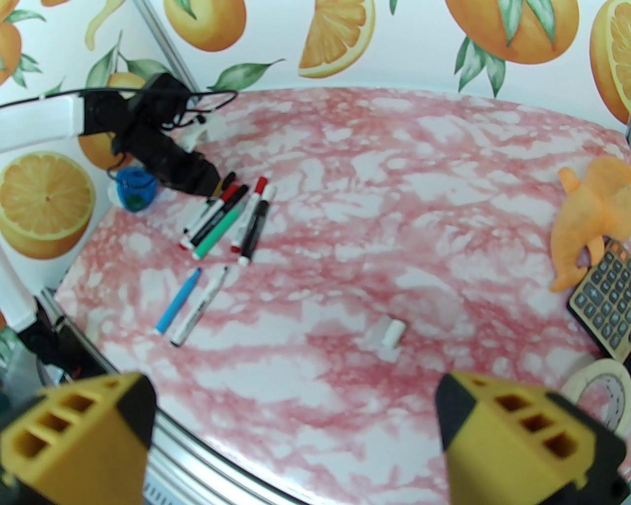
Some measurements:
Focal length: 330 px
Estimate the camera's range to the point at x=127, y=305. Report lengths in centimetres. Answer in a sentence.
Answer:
The camera's distance to the point at x=127, y=305 comes out to 50.3 centimetres.
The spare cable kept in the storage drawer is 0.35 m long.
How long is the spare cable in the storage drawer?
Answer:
0.35 m
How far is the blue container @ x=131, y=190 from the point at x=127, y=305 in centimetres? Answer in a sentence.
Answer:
The real-world distance between the blue container @ x=131, y=190 and the point at x=127, y=305 is approximately 24.0 centimetres.
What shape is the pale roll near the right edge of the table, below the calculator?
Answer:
Round, like a ring
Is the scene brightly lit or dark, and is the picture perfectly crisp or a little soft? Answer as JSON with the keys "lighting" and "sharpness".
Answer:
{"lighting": "bright", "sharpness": "a little soft"}
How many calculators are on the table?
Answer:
There is one calculator on the table.
